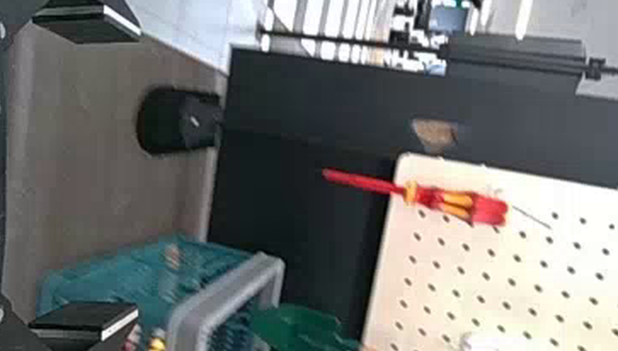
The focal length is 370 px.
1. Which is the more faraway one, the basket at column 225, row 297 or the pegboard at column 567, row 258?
The pegboard
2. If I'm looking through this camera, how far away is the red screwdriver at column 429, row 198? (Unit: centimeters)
38.8 cm
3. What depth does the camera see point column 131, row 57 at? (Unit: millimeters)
393 mm
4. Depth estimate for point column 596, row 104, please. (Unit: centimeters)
44.9 cm
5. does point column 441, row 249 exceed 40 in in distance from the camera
No
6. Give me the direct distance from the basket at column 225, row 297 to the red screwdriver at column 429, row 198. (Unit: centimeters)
22.7 cm
